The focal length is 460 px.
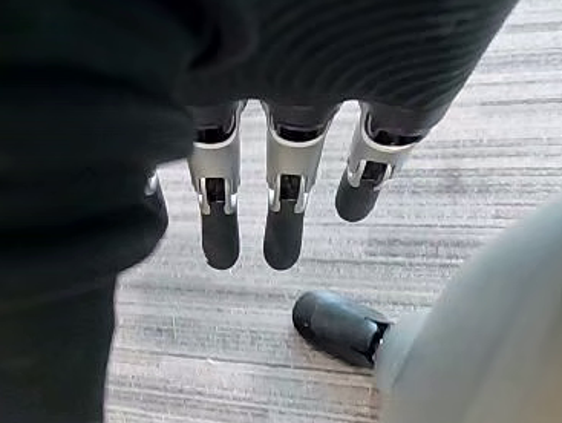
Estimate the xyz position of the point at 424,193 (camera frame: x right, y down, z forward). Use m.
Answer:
(0.160, -0.018, 0.538)

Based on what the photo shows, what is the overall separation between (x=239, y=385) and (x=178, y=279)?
154mm

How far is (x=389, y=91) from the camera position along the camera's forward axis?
3.17 inches

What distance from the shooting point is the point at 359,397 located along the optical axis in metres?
0.488

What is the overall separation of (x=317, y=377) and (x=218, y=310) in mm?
144

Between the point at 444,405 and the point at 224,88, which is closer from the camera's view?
the point at 224,88

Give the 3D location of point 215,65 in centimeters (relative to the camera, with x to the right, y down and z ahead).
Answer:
(-0.9, -1.9, 6.4)

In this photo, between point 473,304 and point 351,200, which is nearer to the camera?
point 473,304

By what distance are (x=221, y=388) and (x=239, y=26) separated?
0.523 metres

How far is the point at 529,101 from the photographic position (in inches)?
21.29

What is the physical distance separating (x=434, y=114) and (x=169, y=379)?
0.521 m

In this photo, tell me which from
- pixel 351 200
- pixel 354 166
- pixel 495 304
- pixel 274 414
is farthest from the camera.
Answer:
pixel 274 414

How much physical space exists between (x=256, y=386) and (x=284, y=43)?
0.504m

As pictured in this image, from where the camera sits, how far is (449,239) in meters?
0.517

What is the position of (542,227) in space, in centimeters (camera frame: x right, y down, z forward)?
(6.4, 0.4, 11.7)

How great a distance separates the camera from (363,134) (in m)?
0.124

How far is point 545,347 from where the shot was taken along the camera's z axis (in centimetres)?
8.5

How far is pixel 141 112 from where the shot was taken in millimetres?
50

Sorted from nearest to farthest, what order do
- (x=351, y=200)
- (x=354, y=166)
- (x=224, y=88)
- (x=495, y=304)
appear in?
(x=224, y=88)
(x=495, y=304)
(x=354, y=166)
(x=351, y=200)

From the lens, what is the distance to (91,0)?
0.042m

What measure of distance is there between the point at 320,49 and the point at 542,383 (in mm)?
67

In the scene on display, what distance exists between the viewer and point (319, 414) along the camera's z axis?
1.609 ft

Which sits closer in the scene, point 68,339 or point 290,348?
point 68,339
